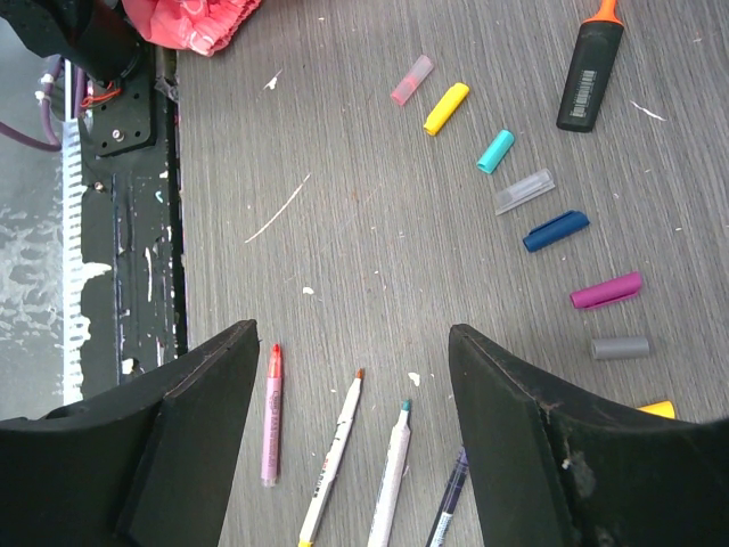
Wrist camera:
> What's nearer the camera in this picture, point 254,87 or point 393,258?
Point 393,258
> depth of the orange-black marker near 590,68
~300 millimetres
> farther from camera: point 129,155 than point 474,374?
Yes
> Point 468,180 and point 62,382: which one is nearer to the camera?
Point 468,180
> what depth is point 68,275 at
~429 millimetres
> If you stretched a string from the orange-black marker near 590,68 straight to point 129,155, how long would it be?
~400 millimetres
